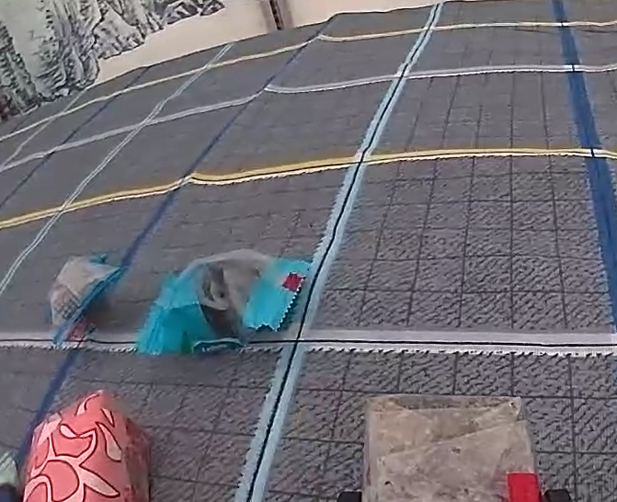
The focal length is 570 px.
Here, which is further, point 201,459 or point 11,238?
point 11,238

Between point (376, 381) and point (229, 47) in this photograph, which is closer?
point (376, 381)

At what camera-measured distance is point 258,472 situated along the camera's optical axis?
0.15 m

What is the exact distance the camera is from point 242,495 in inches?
5.63

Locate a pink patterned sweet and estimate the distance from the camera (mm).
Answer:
(88,497), 129 mm

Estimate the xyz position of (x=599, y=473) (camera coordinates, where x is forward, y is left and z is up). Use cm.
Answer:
(11.3, -6.8, -5.2)

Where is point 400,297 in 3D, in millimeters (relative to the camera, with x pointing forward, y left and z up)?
(183, -30, -15)

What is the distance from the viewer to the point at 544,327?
0.15 m

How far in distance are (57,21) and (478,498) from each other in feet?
2.75

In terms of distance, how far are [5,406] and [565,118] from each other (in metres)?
0.29

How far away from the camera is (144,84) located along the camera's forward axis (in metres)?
0.54

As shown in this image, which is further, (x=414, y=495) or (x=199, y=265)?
(x=199, y=265)

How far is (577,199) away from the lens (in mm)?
198

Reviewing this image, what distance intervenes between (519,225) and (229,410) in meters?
0.12

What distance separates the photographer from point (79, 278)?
222 millimetres

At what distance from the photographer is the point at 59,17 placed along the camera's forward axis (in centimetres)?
71.4

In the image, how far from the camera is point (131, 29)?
2.337 ft

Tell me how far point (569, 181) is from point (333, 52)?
261 millimetres
